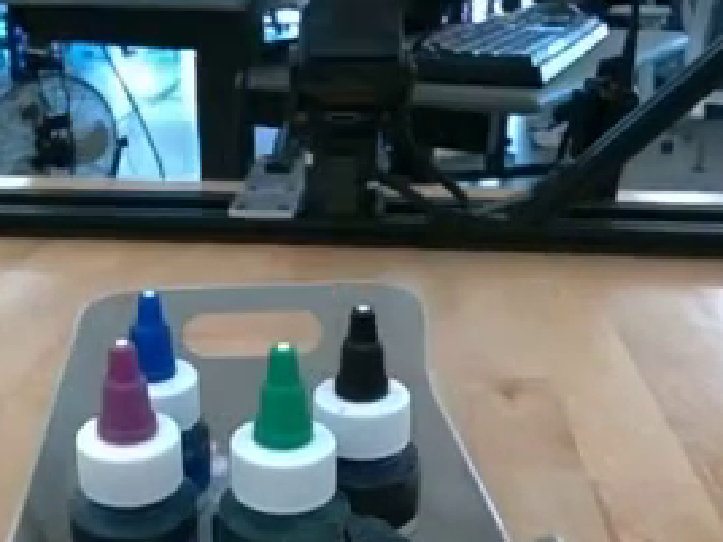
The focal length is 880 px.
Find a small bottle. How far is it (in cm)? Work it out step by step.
Pixel: (133, 502)
Edge pixels: (79, 478), (181, 467)
Apparent span = √((181 − 79)² + (478 − 467)²) = 103 px
Actual span ≈ 2.6 cm
Depth = focal length × actual span ÷ apparent span = 880 × 2.6 ÷ 103 = 22.2 cm
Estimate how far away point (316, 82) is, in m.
0.617
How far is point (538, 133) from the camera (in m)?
0.840
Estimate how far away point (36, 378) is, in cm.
48.1
